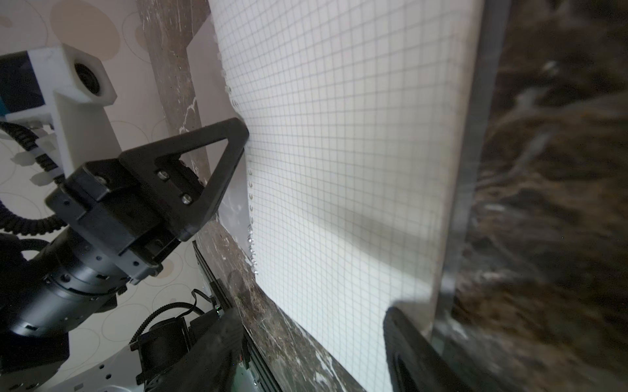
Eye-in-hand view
Centering the claw on the grid page means moving it 0.5 in to the right and 3.4 in up.
The grid page lies ahead of the gripper tips, along the gripper axis, by 1.2 in.
